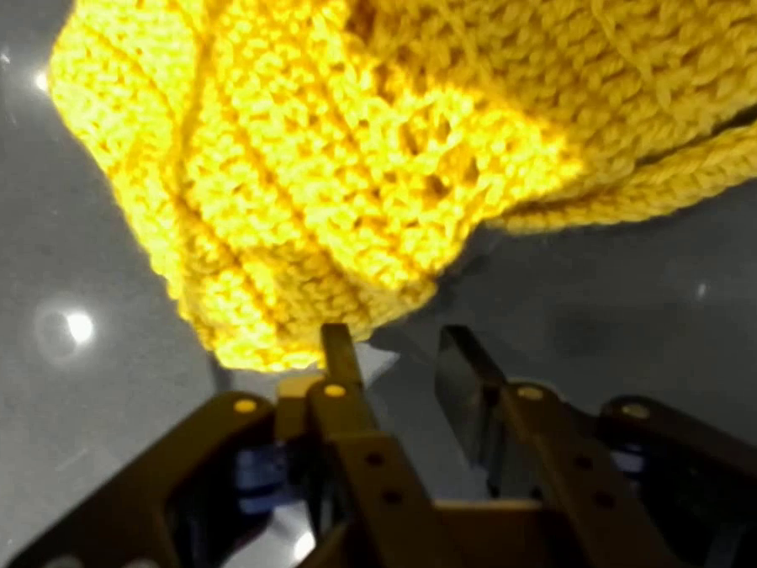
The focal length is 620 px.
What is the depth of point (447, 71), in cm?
15.1
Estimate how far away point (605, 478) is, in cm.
9.3
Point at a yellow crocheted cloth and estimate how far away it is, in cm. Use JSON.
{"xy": [310, 131], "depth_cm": 16.1}
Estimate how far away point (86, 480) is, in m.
0.272
